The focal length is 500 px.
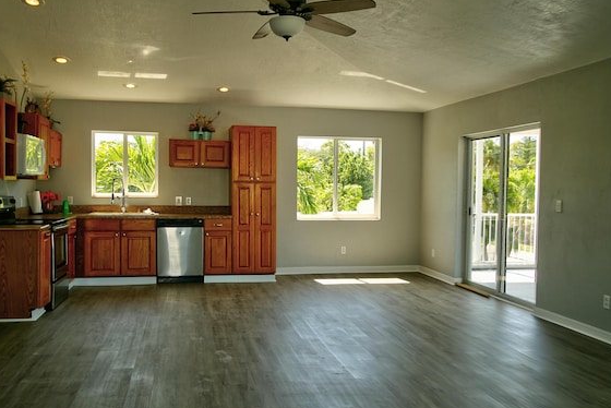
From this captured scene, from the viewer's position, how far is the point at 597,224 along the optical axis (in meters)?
4.60

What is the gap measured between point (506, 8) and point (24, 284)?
16.5 feet

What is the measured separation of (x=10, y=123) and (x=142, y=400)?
3539 mm

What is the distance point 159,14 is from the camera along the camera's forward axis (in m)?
4.84

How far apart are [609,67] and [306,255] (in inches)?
185

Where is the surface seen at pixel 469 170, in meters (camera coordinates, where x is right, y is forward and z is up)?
(2.29, 6.93, 0.46)

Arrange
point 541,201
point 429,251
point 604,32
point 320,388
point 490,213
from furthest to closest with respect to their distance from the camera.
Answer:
point 429,251, point 490,213, point 541,201, point 604,32, point 320,388

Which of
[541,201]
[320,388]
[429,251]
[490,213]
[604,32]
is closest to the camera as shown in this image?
[320,388]

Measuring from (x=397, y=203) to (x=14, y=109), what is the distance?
17.9 feet

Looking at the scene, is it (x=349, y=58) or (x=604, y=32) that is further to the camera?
(x=349, y=58)

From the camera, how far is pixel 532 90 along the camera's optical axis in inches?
214

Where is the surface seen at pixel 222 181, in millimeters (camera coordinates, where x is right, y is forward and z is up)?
(-1265, 7488, 338)

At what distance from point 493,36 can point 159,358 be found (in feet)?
13.1

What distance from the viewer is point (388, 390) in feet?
10.9

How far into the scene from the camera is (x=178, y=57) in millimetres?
5728

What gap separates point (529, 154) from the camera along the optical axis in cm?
566

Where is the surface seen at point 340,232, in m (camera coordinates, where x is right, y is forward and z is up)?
(0.56, 7.84, -0.46)

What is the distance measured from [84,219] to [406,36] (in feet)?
15.3

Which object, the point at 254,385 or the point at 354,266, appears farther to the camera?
the point at 354,266

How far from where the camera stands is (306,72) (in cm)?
626

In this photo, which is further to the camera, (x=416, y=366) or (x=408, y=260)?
(x=408, y=260)

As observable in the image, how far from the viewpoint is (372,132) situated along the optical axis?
313 inches

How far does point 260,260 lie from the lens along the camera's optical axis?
7052mm
